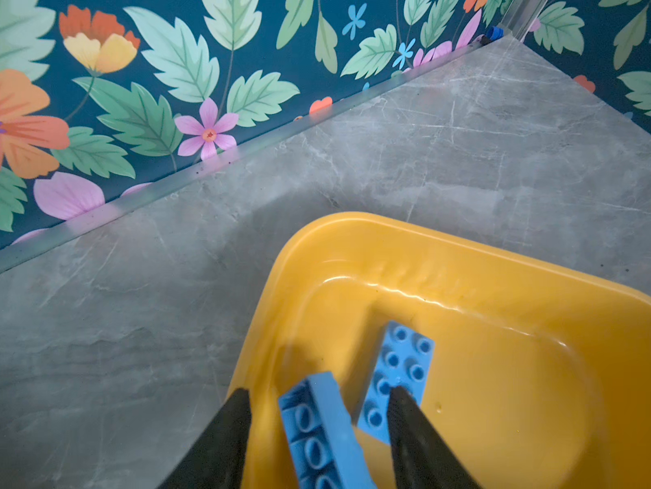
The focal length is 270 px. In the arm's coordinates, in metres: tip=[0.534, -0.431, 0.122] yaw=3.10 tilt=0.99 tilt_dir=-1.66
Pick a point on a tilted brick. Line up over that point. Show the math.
Tilted brick: pixel (319, 427)
Spot straight below the gripper: (313, 409)
Gap right in the image ≈ 0.003 m
Gap up in the image ≈ -0.008 m
Image right, in the arm's axes = (cos(yaw), sin(yaw)) = (cos(3.10), sin(3.10)) = (-0.999, 0.042)
Image up, in the arm's axes = (-sin(yaw), cos(yaw)) = (-0.042, -0.999)
Move = gap right × image right + gap up × image up = 0.003 × (-0.999, 0.042) + (-0.008) × (-0.042, -0.999) = (-0.003, 0.008) m
Goal = tip + move = (0.534, -0.431) + (-0.003, 0.008) = (0.531, -0.423) m
Length of the move = √((-0.003)² + 0.008²) = 0.009 m
Lined up to begin with (within 0.02 m)? 0.009 < 0.02, so yes
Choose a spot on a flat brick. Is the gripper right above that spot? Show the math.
Flat brick: pixel (398, 368)
Spot straight below the gripper: (313, 409)
Gap right in the image ≈ 0.052 m
Gap up in the image ≈ 0.019 m
Image right, in the arm's axes = (cos(yaw), sin(yaw)) = (cos(3.10), sin(3.10)) = (-0.999, 0.042)
Image up, in the arm's axes = (-sin(yaw), cos(yaw)) = (-0.042, -0.999)
Move = gap right × image right + gap up × image up = 0.052 × (-0.999, 0.042) + 0.019 × (-0.042, -0.999) = (-0.053, -0.017) m
Goal = tip + move = (0.534, -0.431) + (-0.053, -0.017) = (0.481, -0.448) m
Length of the move = √((-0.053)² + (-0.017)²) = 0.056 m
Lined up (within 0.02 m)? 0.056 ≥ 0.02, so no
